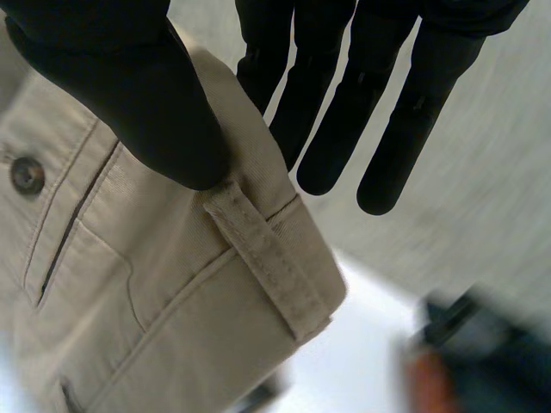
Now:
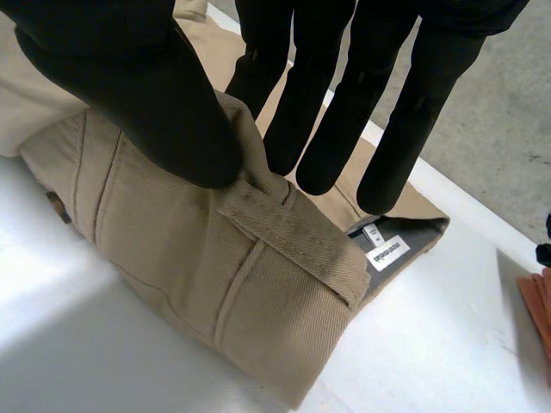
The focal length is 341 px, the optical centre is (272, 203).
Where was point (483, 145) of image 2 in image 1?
[377, 237]
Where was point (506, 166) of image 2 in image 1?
[398, 252]
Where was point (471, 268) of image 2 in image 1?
[366, 360]
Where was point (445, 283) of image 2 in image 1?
[339, 384]
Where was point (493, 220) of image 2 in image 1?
[395, 301]
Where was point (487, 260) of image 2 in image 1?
[383, 347]
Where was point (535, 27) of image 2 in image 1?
hidden
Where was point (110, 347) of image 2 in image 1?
out of view
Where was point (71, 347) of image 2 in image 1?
out of view
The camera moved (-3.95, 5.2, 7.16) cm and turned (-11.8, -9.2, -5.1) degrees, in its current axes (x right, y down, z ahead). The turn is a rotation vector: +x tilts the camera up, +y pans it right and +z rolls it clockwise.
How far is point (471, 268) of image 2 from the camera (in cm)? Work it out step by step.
In image 1: (366, 360)
Lens distortion: small
Corrected for the turn = (366, 360) rotated by (11.8, 9.2, 5.1) degrees = (407, 297)
Disparity in x = 407 - 471 = -64 px
Pixels from centre = 407 - 272 = 135 px
Depth = (focal length * move right - pixels from centre * move ahead) / disparity = (341 * (-3.95) - 135 * 7.16) / (-64) = (-1346.95 - 966.6) / (-64) = -2313.55 / (-64) = 36.1 cm
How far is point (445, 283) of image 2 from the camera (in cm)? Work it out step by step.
In image 1: (339, 384)
Lens distortion: small
Corrected for the turn = (339, 384) rotated by (11.8, 9.2, 5.1) degrees = (377, 314)
Disparity in x = 377 - 445 = -68 px
Pixels from centre = 377 - 272 = 105 px
Depth = (focal length * move right - pixels from centre * move ahead) / disparity = (341 * (-3.95) - 105 * 7.16) / (-68) = (-1346.95 - 751.8) / (-68) = -2098.75 / (-68) = 30.9 cm
